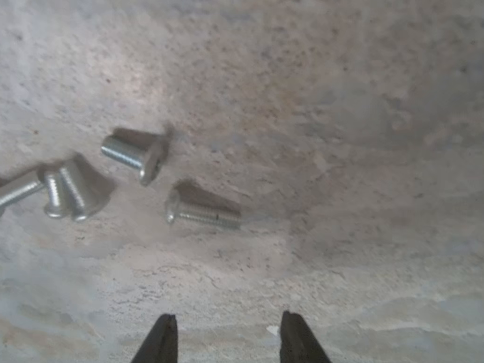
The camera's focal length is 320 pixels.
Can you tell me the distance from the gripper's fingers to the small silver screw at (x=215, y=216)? 1.2 in.
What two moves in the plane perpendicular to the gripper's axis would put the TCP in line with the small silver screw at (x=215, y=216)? 0.2 in left; 1.1 in up.
